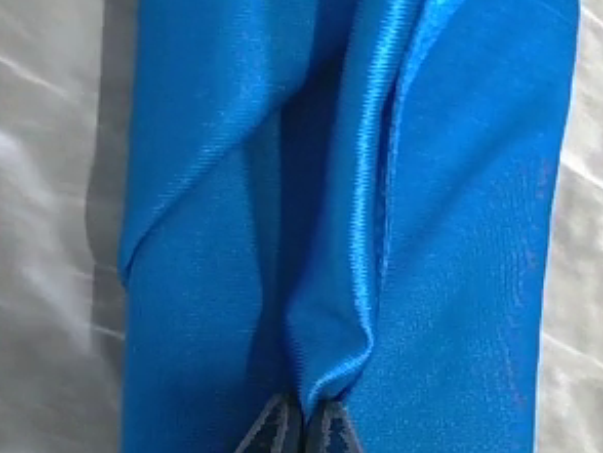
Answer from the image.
Pixel (x=273, y=431) and pixel (x=505, y=437) differ in depth, and the closer of them is pixel (x=273, y=431).
The distance of pixel (x=505, y=437) from pixel (x=273, y=431) is about 0.056 meters.
As the crow flies, pixel (x=476, y=292) to pixel (x=119, y=224) is 0.068 meters.
